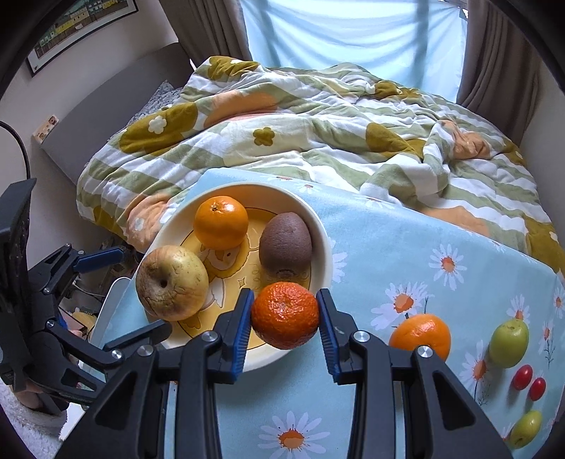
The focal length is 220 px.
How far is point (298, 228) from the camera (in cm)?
19.6
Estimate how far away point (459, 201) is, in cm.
41.6
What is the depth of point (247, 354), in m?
0.170
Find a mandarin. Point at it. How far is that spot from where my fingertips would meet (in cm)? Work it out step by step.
Where the fingertips would meet: pixel (284, 300), depth ≈ 12.9 cm
Mandarin: pixel (285, 315), depth ≈ 9.9 cm
Ahead = object depth - fingertip depth = 9.9 - 12.9 = -3.0 cm
Right of the fingertips ≈ 0.0 cm
Down from the fingertips ≈ -0.1 cm
Straight-line distance = sqrt(ahead^2 + right^2 + down^2) = sqrt((-3.0)^2 + 0.0^2 + (-0.1)^2) = 3.0 cm
